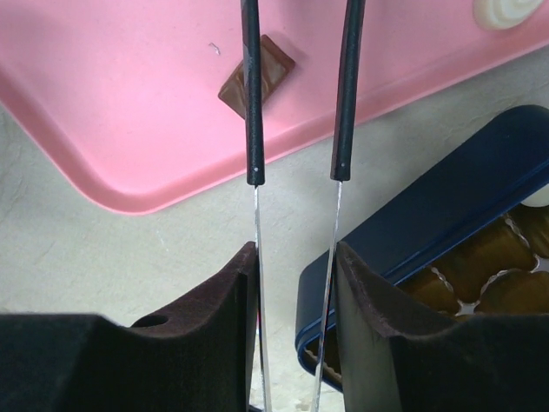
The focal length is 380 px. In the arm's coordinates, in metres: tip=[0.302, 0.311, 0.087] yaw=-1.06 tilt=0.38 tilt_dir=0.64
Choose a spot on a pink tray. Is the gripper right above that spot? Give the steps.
Pink tray: at (102, 68)
Spot straight below the gripper: (304, 170)
Gap right in the image ≈ -0.100 m
Gap up in the image ≈ 0.056 m
Image right, in the arm's axes = (cos(yaw), sin(yaw)) = (cos(-1.06), sin(-1.06)) = (0.489, -0.872)
Image up, in the arm's axes = (-sin(yaw), cos(yaw)) = (0.872, 0.489)
Move = gap right * image right + gap up * image up = -0.100 * (0.489, -0.872) + 0.056 * (0.872, 0.489) = (0.000, 0.115) m
New position = tip + move = (0.302, 0.311) + (0.000, 0.115) = (0.302, 0.426) m
Length of the move = sqrt(0.000^2 + 0.115^2) = 0.115 m
Lined up (within 0.02 m)? 0.115 >= 0.02, so no
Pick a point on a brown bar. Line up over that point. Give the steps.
Brown bar: at (276, 63)
Spot straight below the gripper: (304, 170)
Gap right in the image ≈ -0.012 m
Gap up in the image ≈ 0.061 m
Image right, in the arm's axes = (cos(yaw), sin(yaw)) = (cos(-1.06), sin(-1.06)) = (0.489, -0.872)
Image up, in the arm's axes = (-sin(yaw), cos(yaw)) = (0.872, 0.489)
Move = gap right * image right + gap up * image up = -0.012 * (0.489, -0.872) + 0.061 * (0.872, 0.489) = (0.047, 0.040) m
New position = tip + move = (0.302, 0.311) + (0.047, 0.040) = (0.349, 0.351) m
Length of the move = sqrt(0.047^2 + 0.040^2) = 0.062 m
Already lined up (within 0.02 m)? 0.062 >= 0.02, so no
